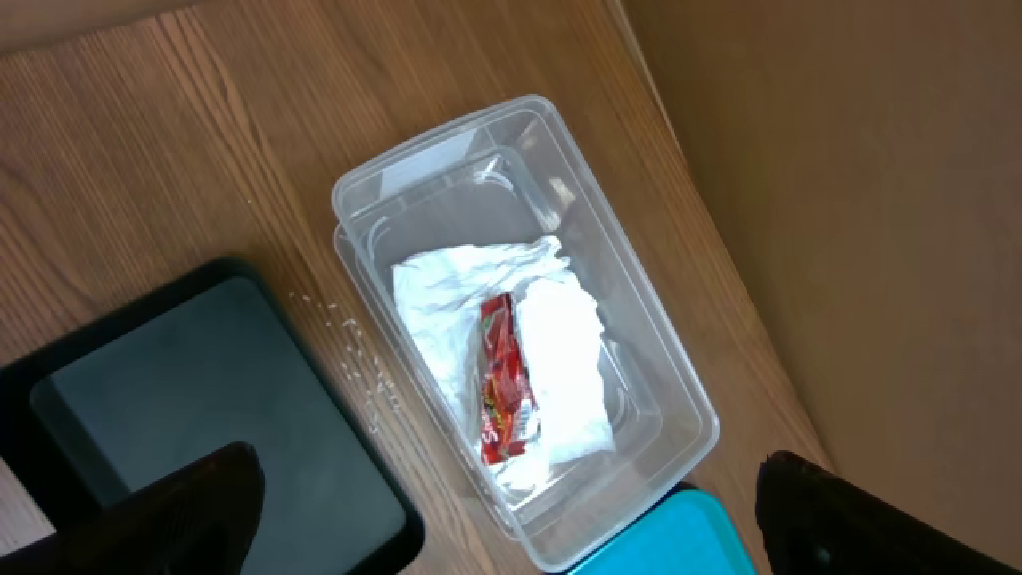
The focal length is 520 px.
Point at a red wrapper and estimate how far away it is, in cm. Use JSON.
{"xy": [508, 401], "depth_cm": 41.3}
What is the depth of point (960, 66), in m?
0.330
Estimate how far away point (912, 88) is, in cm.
35.9
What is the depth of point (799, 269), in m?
0.509
